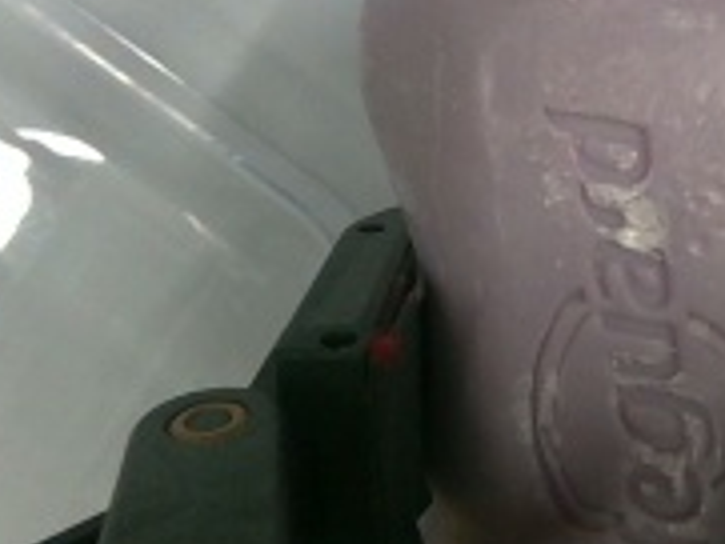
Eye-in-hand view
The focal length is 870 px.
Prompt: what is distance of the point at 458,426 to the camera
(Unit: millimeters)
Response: 76

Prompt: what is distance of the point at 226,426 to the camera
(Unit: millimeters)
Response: 70

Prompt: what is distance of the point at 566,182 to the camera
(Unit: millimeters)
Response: 65

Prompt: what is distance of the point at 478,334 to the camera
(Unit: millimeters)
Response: 72

